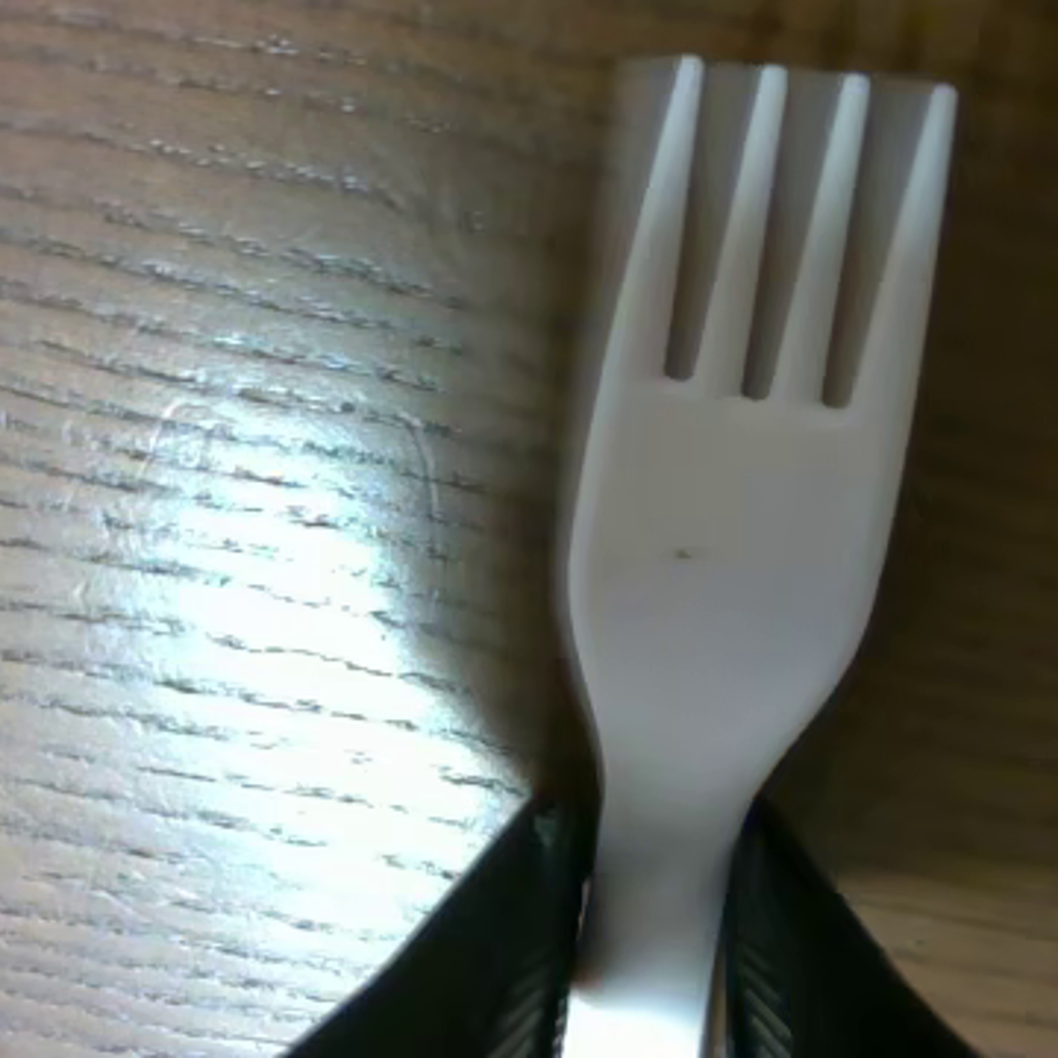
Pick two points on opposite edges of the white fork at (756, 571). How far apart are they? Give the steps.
Physical size: about 2.7 cm
Edge pixels: (559, 541), (873, 589)
Apparent size = sqrt((873 - 559)^2 + (589 - 541)^2) = 318 px
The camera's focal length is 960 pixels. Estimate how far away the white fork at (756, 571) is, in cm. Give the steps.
Distance from the camera = focal length * physical size / apparent size = 960 * 2.7 / 318 = 8.2 cm
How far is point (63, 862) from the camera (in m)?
0.099
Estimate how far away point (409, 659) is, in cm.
9.0
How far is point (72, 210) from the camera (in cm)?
7.5
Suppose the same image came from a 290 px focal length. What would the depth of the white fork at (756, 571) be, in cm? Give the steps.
Distance from the camera = focal length * physical size / apparent size = 290 * 2.7 / 318 = 2.5 cm
